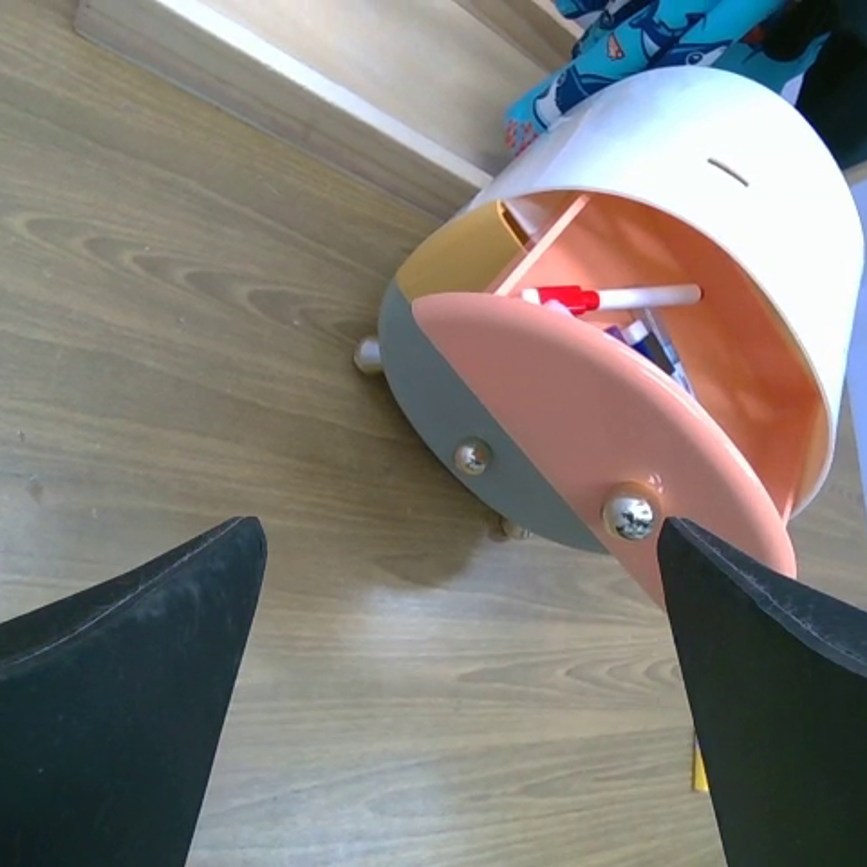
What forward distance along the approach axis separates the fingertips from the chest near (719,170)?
21.2 cm
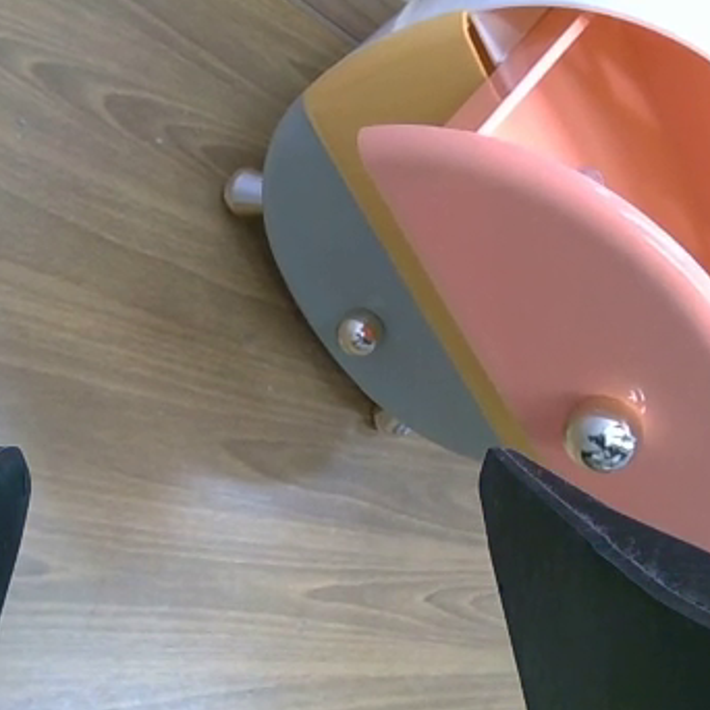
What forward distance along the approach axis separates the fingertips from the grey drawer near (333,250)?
19.5 cm
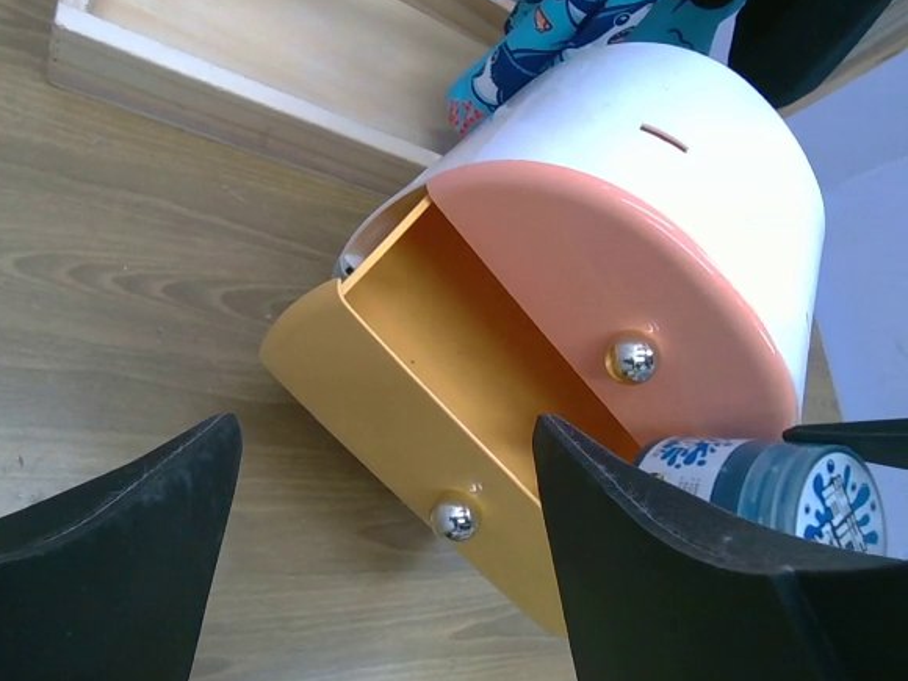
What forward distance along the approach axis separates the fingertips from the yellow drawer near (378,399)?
6.6 cm
